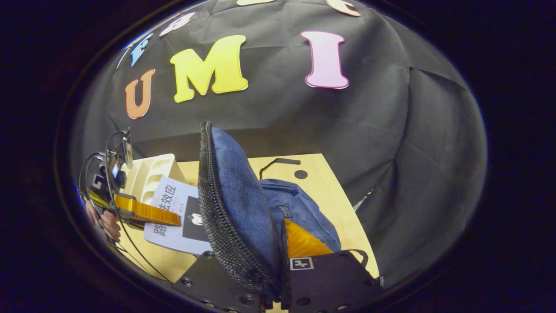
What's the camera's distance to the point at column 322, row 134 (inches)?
24.7 inches
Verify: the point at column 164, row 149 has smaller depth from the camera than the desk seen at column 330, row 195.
No
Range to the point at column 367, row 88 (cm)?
42.2 centimetres
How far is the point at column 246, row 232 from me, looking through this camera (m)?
0.074 metres
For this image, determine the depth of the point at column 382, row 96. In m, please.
0.431 metres
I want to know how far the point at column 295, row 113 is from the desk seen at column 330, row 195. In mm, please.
400 millimetres
